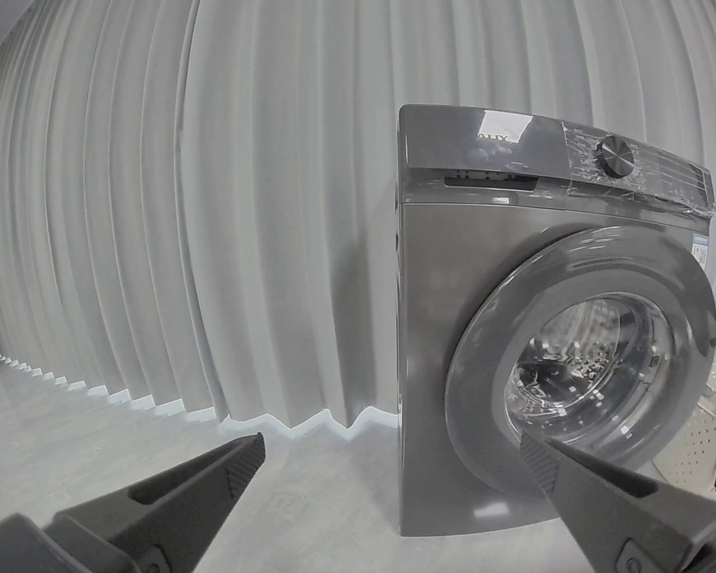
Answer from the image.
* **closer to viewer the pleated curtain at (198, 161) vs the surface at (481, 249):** the surface at (481, 249)
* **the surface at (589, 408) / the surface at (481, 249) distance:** 42 centimeters
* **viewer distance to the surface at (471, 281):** 33 centimeters
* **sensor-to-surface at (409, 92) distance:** 68 centimeters
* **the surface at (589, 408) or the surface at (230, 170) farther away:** the surface at (230, 170)
